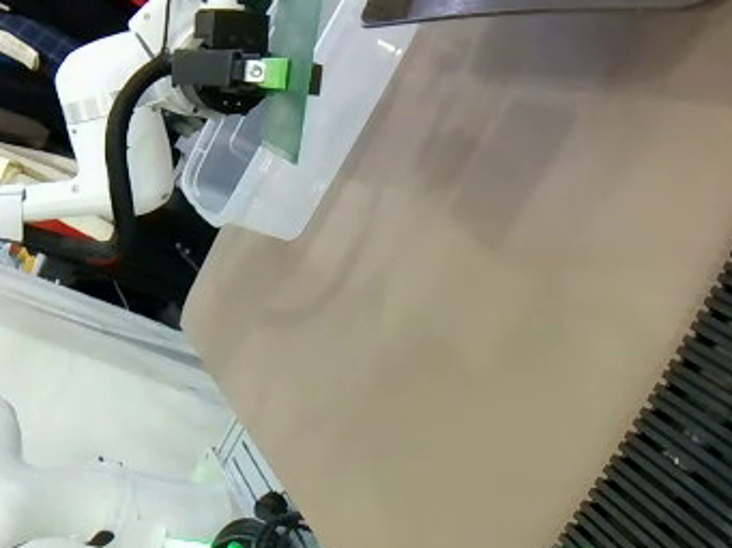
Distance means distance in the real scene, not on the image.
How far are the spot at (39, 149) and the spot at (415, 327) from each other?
My estimate is 152.7 centimetres.
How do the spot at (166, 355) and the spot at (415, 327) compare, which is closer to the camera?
That's the spot at (415, 327).
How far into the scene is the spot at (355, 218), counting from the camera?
Close to 78.7 centimetres.
